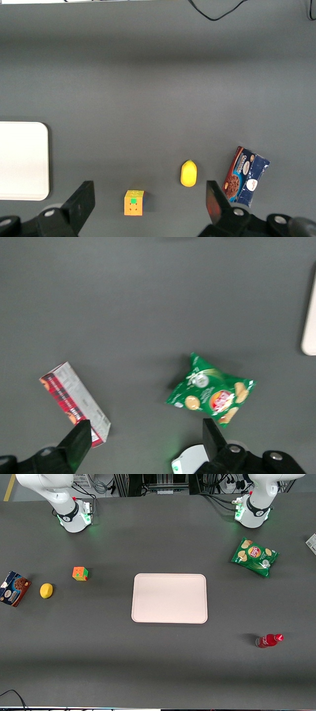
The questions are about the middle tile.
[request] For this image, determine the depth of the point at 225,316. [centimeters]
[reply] 51.3
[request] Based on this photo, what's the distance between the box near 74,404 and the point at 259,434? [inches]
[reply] 23.2
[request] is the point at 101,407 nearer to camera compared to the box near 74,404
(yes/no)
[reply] No.
